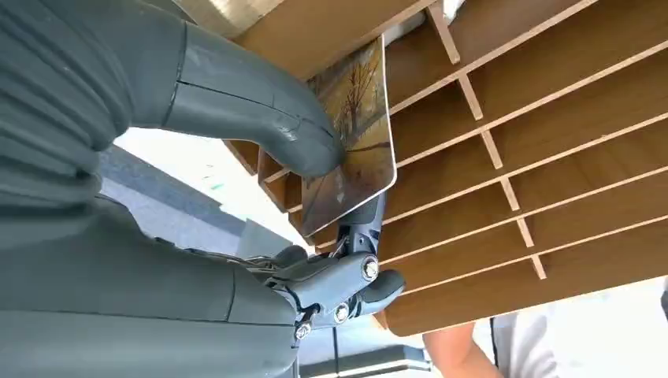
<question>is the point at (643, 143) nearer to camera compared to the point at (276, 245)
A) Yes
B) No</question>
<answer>A)</answer>
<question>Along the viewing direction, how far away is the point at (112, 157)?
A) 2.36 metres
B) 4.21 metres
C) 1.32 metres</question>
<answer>C)</answer>
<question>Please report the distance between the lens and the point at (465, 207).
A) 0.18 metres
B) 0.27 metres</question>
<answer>A)</answer>
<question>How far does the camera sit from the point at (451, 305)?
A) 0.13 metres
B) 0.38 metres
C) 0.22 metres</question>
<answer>C)</answer>
